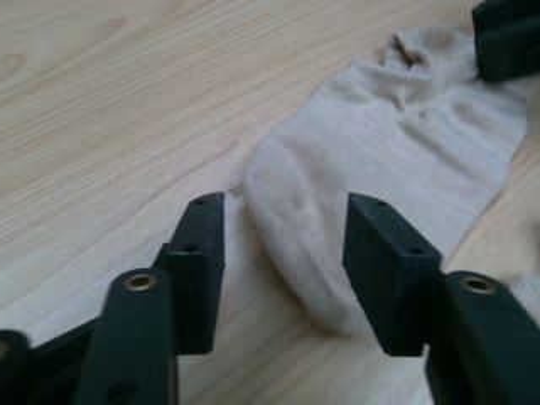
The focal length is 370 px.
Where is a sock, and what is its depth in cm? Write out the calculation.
Position in the image: (405, 134)
Opposite edges: (316, 91), (458, 243)
Span in pixels = √((458 - 316)² + (243 - 91)²) = 208 px
Real span ≈ 8.6 cm
Distance from the camera = focal length · real span / span in pixels = 370 · 8.6 / 208 = 15.3 cm
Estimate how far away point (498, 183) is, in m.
0.150
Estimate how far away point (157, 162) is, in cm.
14.0
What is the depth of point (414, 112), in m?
0.164
